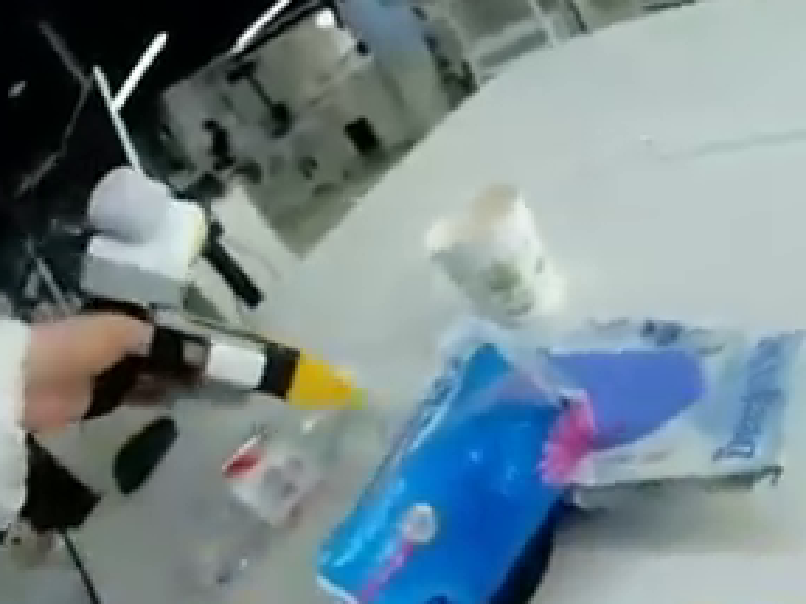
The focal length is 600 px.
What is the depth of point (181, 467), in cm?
54.9
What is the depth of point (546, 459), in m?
0.24
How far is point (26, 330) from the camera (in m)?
0.27
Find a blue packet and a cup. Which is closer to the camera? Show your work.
Blue packet: pixel (476, 473), depth ≈ 26.1 cm
Cup: pixel (487, 248), depth ≈ 36.0 cm
Comparison: 26.1 < 36.0
Closer: blue packet
